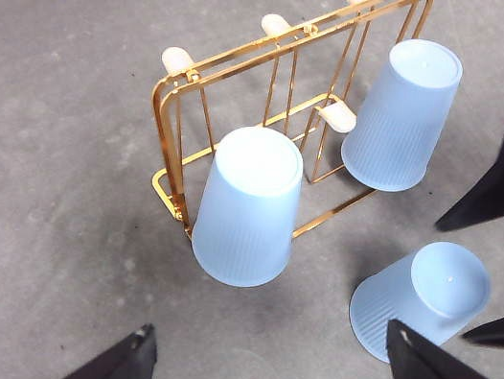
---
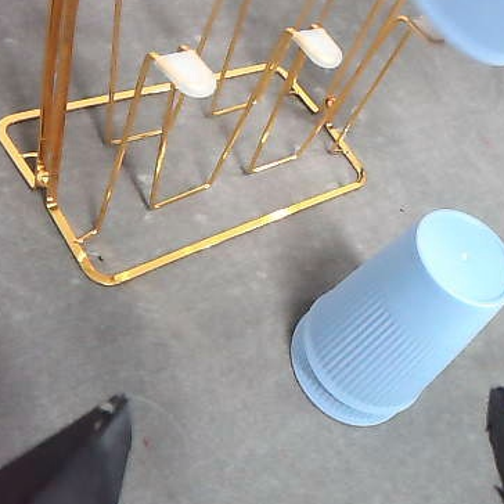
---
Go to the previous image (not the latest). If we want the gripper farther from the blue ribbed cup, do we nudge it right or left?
left
